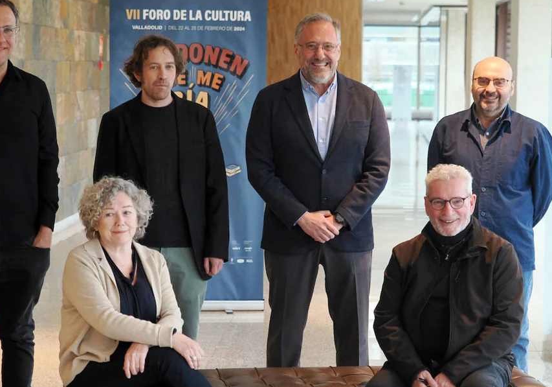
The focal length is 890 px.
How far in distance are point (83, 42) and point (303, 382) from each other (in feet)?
26.9

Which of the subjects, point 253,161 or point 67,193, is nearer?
point 253,161

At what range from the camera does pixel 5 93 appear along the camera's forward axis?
355 cm

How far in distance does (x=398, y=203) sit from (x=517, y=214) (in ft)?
27.1

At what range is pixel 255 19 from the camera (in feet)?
19.8

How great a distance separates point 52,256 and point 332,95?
5.34 meters

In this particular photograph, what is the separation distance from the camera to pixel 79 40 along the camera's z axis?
10683 mm

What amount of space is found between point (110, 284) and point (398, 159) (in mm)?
15805

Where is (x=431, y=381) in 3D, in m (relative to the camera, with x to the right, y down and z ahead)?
(0.57, 0.68, 3.22)

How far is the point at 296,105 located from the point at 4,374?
1676mm

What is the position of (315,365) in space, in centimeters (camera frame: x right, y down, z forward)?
(23, 101, 525)

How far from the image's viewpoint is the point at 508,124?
4.09 meters

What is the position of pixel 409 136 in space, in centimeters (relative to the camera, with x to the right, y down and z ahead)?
(387, -165, 2598)

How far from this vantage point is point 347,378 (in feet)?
11.5

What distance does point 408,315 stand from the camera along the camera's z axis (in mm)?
3374

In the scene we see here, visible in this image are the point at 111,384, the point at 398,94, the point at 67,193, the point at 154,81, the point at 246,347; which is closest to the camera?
the point at 111,384

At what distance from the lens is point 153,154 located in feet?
12.4

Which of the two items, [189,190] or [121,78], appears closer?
[189,190]

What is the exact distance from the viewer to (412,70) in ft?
120

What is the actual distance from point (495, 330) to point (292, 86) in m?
1.40

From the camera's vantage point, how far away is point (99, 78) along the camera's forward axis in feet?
38.7

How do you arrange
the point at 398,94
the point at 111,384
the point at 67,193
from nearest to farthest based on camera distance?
the point at 111,384
the point at 67,193
the point at 398,94

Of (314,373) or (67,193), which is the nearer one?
(314,373)
